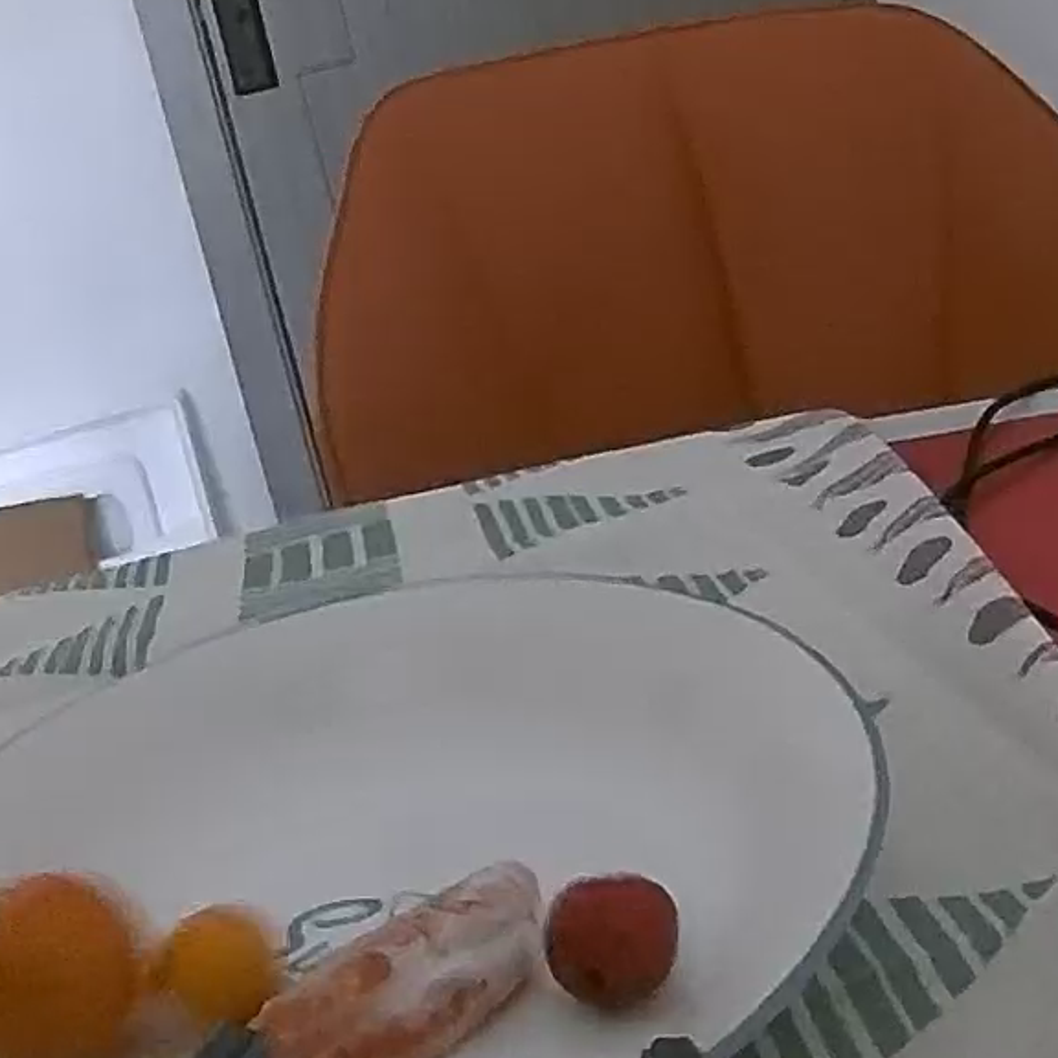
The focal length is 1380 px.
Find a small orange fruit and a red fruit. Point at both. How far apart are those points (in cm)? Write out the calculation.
Small orange fruit: pixel (54, 950), depth ≈ 24.5 cm
Red fruit: pixel (614, 934), depth ≈ 23.1 cm
Difference across the image ≈ 10.1 cm
Depth difference = 24.5 − 23.1 = 1.4 cm
Total distance = √(difference across the image² + depth difference²) = √(10.1² + 1.4²) = 10.2 cm
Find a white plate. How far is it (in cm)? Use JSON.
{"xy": [318, 768], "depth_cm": 32.7}
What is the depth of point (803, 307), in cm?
73.9
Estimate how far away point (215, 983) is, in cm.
25.8
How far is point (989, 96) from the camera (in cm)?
67.6
